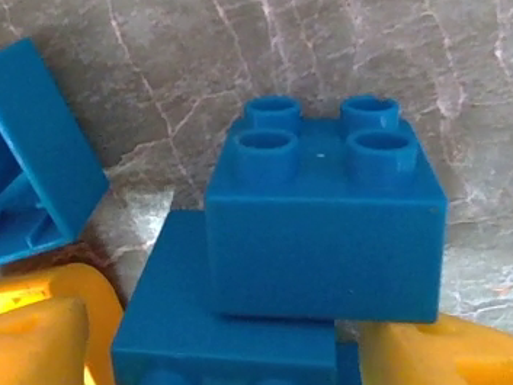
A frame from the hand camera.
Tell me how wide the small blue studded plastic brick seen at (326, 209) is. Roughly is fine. Just about 3 cm.
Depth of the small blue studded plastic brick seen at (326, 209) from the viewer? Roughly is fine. Estimated at 7 cm.
